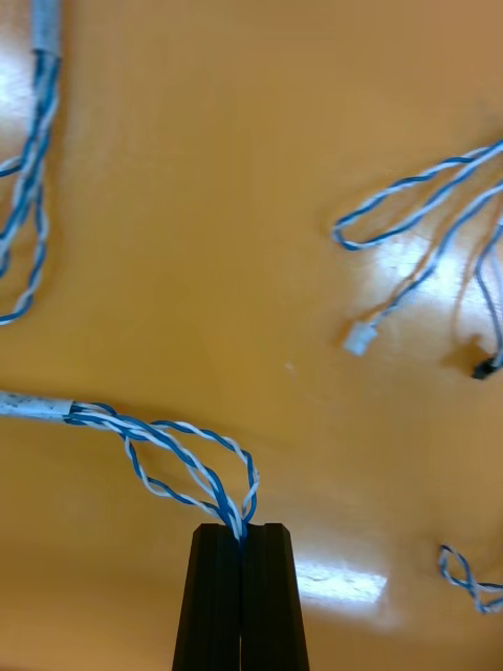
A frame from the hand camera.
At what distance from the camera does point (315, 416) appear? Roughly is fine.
About 12 cm
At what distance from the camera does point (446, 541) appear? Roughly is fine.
About 14 cm
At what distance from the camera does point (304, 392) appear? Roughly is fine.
About 12 cm
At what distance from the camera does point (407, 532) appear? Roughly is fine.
About 14 cm
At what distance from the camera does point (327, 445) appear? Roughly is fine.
About 12 cm
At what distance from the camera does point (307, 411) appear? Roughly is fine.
About 12 cm
